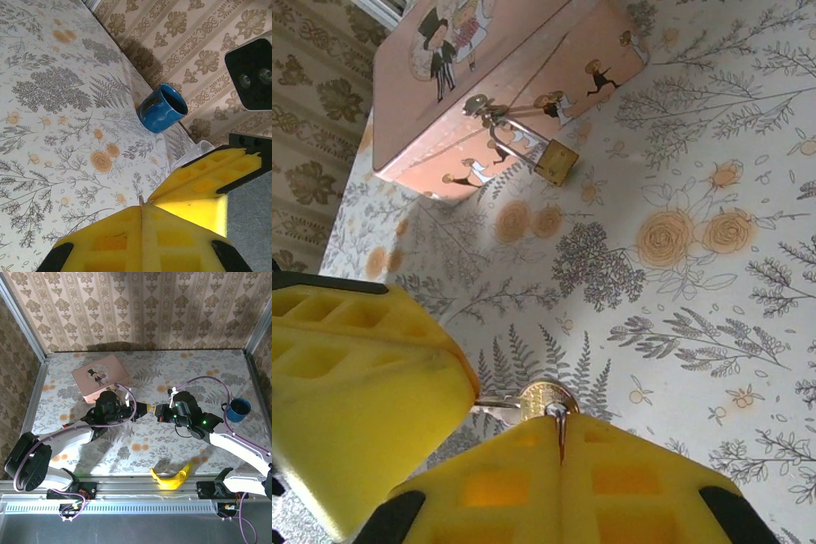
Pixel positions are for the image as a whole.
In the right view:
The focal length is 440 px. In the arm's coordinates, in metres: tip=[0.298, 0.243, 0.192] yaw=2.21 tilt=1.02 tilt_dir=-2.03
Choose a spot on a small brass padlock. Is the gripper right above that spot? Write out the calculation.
Small brass padlock: pixel (554, 162)
Where the gripper would land: (767, 449)
Gap right in the image: about -0.110 m
Gap up in the image: about 0.209 m
Image right, in the arm's axes = (cos(yaw), sin(yaw)) = (cos(2.21), sin(2.21)) = (-0.597, 0.803)
Image up, in the arm's axes = (-sin(yaw), cos(yaw)) = (-0.803, -0.597)
Move = gap right * image right + gap up * image up = -0.110 * (-0.597, 0.803) + 0.209 * (-0.803, -0.597) = (-0.102, -0.213) m
New position = tip + move = (0.298, 0.243) + (-0.102, -0.213) = (0.196, 0.030) m
Distance to move = sqrt((-0.102)^2 + (-0.213)^2) = 0.236 m
Lined up (within 0.02 m)? 0.236 >= 0.02, so no
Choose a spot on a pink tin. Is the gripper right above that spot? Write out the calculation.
Pink tin: pixel (496, 79)
Where the gripper would land: (767, 449)
Gap right in the image: about -0.116 m
Gap up in the image: about 0.248 m
Image right, in the arm's axes = (cos(yaw), sin(yaw)) = (cos(2.21), sin(2.21)) = (-0.597, 0.803)
Image up, in the arm's axes = (-sin(yaw), cos(yaw)) = (-0.803, -0.597)
Move = gap right * image right + gap up * image up = -0.116 * (-0.597, 0.803) + 0.248 * (-0.803, -0.597) = (-0.130, -0.241) m
New position = tip + move = (0.298, 0.243) + (-0.130, -0.241) = (0.168, 0.002) m
Distance to move = sqrt((-0.130)^2 + (-0.241)^2) = 0.274 m
Lined up (within 0.02 m)? 0.274 >= 0.02, so no
